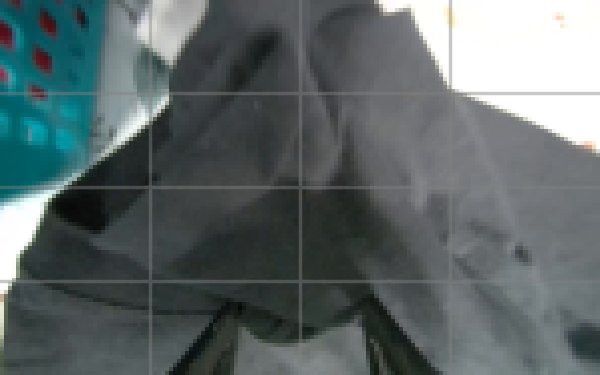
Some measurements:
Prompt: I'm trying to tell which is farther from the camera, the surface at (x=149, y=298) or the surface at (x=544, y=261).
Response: surface at (x=544, y=261)

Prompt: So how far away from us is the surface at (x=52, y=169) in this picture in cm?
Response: 8.5

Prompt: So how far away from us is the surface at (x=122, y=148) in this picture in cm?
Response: 9.6

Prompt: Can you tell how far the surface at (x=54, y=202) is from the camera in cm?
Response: 9.1

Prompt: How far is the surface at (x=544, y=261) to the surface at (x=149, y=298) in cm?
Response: 21.0

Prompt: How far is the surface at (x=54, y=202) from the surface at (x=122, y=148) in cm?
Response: 3.4

